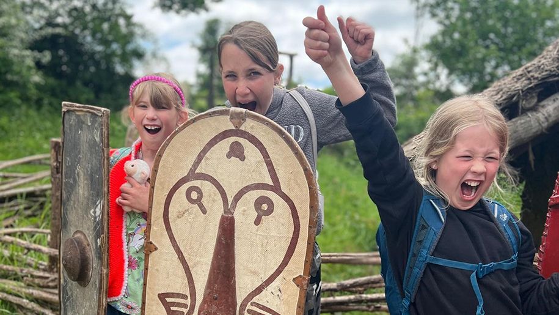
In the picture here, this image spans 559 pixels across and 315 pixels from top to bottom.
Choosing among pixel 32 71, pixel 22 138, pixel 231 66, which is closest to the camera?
pixel 231 66

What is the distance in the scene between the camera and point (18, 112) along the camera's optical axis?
1237 centimetres

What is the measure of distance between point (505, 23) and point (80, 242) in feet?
59.1

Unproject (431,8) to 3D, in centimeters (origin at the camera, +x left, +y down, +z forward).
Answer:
(-528, -519, 1906)

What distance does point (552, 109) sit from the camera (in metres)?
3.03

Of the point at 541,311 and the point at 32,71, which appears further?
the point at 32,71

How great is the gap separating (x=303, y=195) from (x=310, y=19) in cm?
51

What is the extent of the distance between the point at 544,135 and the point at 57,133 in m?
10.6

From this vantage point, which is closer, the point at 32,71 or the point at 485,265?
the point at 485,265

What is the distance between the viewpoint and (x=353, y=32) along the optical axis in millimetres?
1722

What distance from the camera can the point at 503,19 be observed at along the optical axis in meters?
17.5

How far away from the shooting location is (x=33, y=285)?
12.8 ft

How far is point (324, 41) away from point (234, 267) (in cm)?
75

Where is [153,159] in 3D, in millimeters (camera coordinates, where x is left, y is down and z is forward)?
(509, 7, 2205)

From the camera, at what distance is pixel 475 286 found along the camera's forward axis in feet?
5.63

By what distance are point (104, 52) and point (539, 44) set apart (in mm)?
13544

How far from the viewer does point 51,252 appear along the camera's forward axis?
3795 millimetres

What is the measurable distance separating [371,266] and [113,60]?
1308 cm

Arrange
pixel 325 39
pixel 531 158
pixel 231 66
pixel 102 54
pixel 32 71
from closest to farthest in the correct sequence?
1. pixel 325 39
2. pixel 231 66
3. pixel 531 158
4. pixel 32 71
5. pixel 102 54

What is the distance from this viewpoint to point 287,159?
5.35 feet

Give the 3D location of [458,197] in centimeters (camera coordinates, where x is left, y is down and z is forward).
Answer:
(-60, 13, 183)

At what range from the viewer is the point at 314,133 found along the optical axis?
1.96 metres

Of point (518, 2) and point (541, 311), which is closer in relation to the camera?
point (541, 311)
